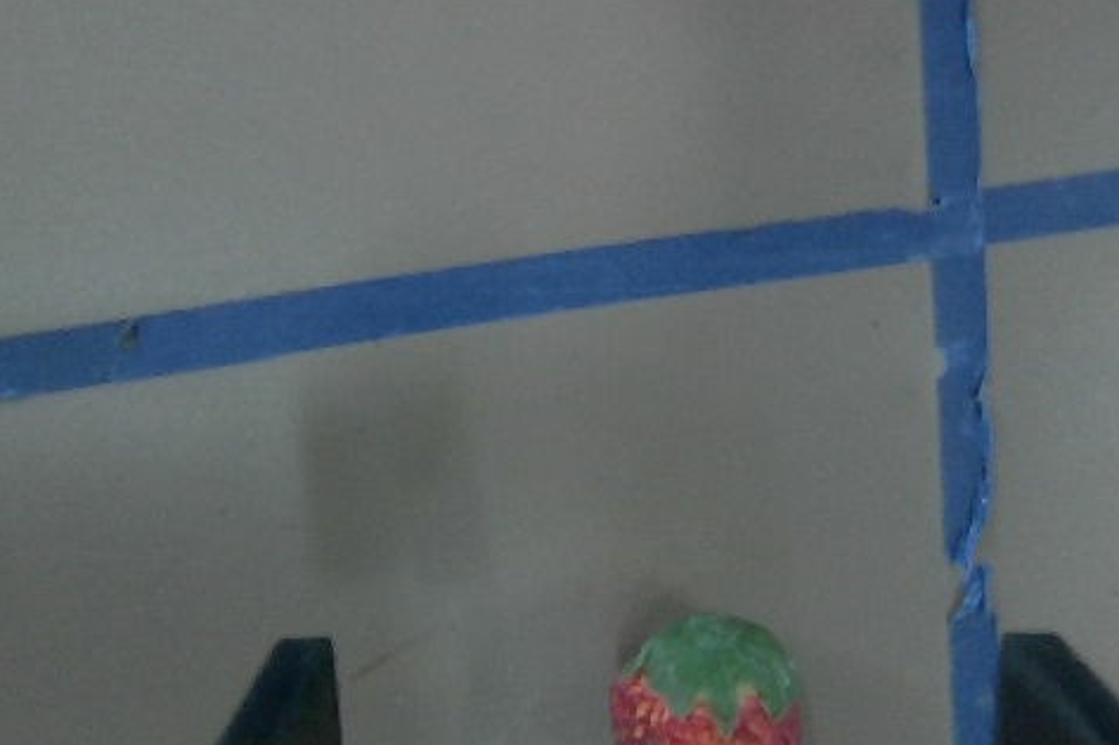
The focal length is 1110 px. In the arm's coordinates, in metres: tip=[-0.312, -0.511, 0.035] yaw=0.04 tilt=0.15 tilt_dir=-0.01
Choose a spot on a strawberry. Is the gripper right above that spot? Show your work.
Strawberry: at (703, 701)
Spot straight below the gripper: (621, 576)
Offset right in the picture ≈ 0.010 m
Offset up in the picture ≈ -0.012 m
Picture right, in the arm's axes = (cos(yaw), sin(yaw)) = (cos(0.04), sin(0.04)) = (0.999, 0.040)
Picture up, in the arm's axes = (-sin(yaw), cos(yaw)) = (-0.040, 0.999)
Move = offset right * picture right + offset up * picture up = 0.010 * (0.999, 0.040) + (-0.012) * (-0.040, 0.999) = (0.010, -0.012) m
Goal = tip + move = (-0.312, -0.511) + (0.010, -0.012) = (-0.302, -0.523) m
Length of the move = sqrt(0.010^2 + (-0.012)^2) = 0.016 m
Lined up (within 0.02 m)? 0.016 < 0.02, so yes
